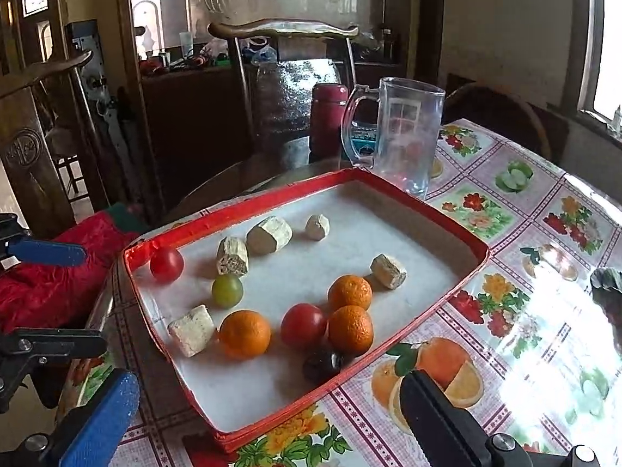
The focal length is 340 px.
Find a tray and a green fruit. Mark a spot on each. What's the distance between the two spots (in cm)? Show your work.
Tray: at (248, 397), depth: about 21.4 cm
Green fruit: at (226, 289), depth: about 26.1 cm
Offset across the image: about 7.3 cm
Depth offset = 26.1 - 21.4 = 4.7 cm
Total distance = sqrt(offset across the image^2 + depth offset^2) = sqrt(7.3^2 + 4.7^2) = 8.7 cm
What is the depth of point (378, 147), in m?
0.382
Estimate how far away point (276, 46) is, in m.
0.704
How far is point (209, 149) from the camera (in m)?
1.224
